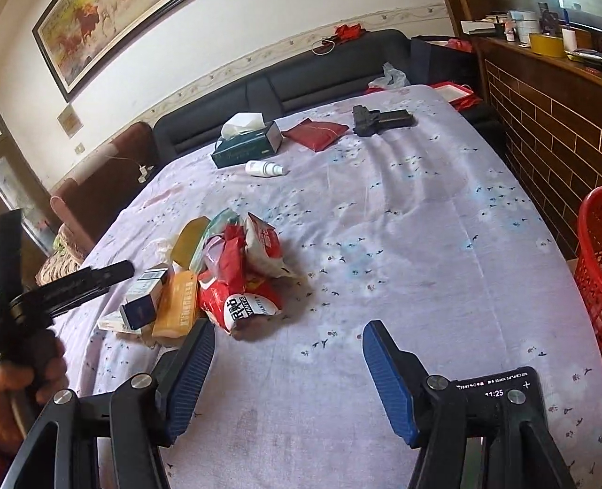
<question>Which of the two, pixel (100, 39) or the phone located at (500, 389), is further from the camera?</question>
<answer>Pixel (100, 39).</answer>
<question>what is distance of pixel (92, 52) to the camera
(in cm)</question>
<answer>146.8 cm.</answer>
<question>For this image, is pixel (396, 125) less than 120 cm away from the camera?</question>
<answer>Yep.</answer>
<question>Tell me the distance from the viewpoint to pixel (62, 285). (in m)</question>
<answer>0.169 m.</answer>
